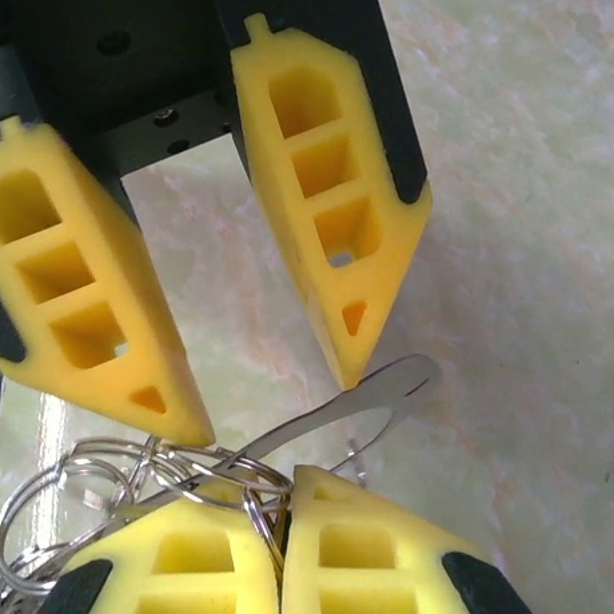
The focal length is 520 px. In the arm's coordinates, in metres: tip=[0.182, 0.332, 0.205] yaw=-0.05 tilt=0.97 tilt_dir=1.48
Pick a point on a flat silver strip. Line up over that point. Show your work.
Flat silver strip: pixel (350, 403)
Where the gripper would land: (257, 565)
Gap right in the image ≈ 0.053 m
Gap up in the image ≈ 0.082 m
Image right, in the arm's axes = (cos(yaw), sin(yaw)) = (cos(-0.05), sin(-0.05)) = (0.999, -0.050)
Image up, in the arm's axes = (-sin(yaw), cos(yaw)) = (0.050, 0.999)
Move = gap right × image right + gap up × image up = 0.053 × (0.999, -0.050) + 0.082 × (0.050, 0.999) = (0.057, 0.079) m
New position = tip + move = (0.182, 0.332) + (0.057, 0.079) = (0.239, 0.411) m
Distance to move = √(0.057² + 0.079²) = 0.097 m
Lined up before the move (within 0.02 m)? 0.097 ≥ 0.02, so no
